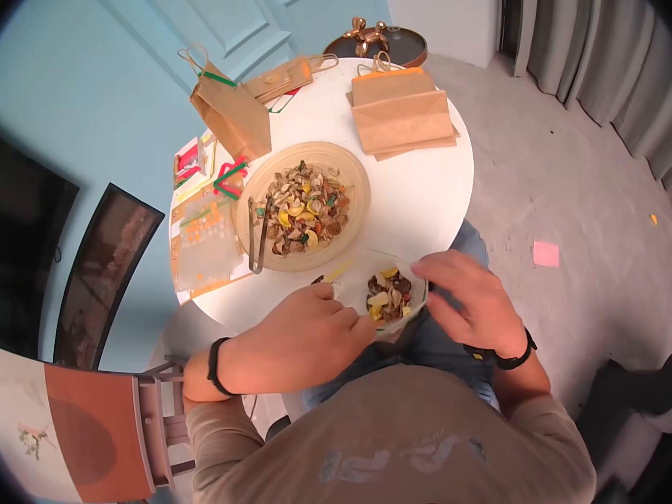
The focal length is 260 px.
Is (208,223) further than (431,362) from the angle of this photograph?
Yes

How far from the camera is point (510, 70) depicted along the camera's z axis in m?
1.195

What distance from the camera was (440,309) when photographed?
0.259m

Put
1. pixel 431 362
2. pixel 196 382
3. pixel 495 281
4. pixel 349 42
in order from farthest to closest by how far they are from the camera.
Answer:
1. pixel 349 42
2. pixel 431 362
3. pixel 196 382
4. pixel 495 281

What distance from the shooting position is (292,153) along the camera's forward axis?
1.817 feet

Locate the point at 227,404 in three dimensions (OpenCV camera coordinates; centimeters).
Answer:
(-16.4, 23.4, 31.9)

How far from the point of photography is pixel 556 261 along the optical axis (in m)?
0.842

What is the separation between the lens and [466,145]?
0.485 meters

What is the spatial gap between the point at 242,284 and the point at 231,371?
339 mm

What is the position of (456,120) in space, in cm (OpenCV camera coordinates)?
(28.8, -31.2, 51.0)

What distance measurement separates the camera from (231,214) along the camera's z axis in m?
0.604

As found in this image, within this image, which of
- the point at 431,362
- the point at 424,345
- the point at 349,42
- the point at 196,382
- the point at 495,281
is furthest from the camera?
the point at 349,42

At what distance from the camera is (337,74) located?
68.3 cm

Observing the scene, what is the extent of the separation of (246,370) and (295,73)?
87.5 cm

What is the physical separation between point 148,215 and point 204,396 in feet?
3.212

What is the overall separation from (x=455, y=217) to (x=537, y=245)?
0.799 meters

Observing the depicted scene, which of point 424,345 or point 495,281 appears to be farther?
point 424,345

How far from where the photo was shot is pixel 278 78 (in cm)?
71.8

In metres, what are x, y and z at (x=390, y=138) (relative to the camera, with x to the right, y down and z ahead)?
(0.118, -0.244, 0.510)

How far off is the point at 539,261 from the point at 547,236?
5.31 inches

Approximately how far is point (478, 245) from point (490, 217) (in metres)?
0.603

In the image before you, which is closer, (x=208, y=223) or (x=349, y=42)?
(x=208, y=223)

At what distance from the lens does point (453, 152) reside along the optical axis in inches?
19.19
